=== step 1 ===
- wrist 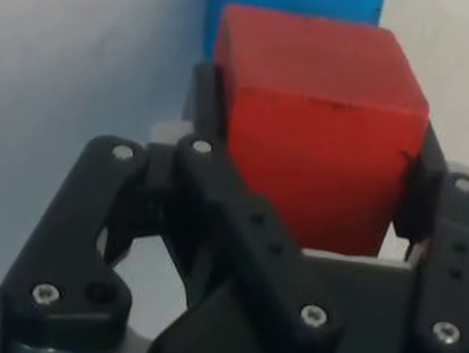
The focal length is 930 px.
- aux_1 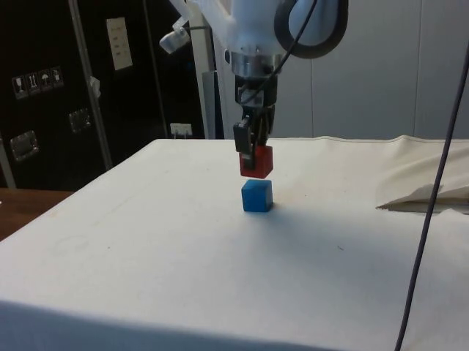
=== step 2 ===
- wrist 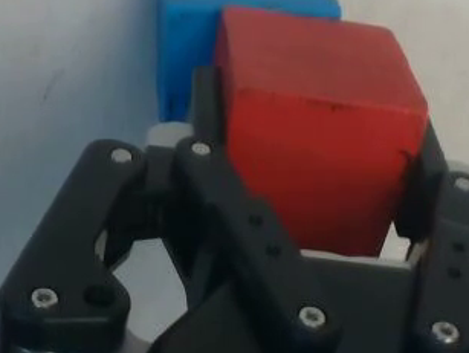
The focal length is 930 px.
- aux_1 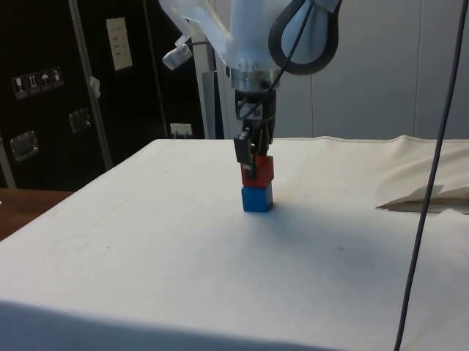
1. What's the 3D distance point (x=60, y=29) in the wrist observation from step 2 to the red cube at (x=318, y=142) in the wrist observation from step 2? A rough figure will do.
Approximately 13cm.
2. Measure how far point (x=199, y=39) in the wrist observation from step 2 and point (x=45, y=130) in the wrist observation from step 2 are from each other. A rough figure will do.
Roughly 9cm.
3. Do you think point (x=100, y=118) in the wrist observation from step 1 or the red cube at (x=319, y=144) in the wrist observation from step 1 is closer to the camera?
The red cube at (x=319, y=144) in the wrist observation from step 1 is closest.
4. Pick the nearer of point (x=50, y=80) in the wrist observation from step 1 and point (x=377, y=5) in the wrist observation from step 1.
That's point (x=377, y=5) in the wrist observation from step 1.
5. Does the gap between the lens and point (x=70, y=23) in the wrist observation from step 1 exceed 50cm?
no
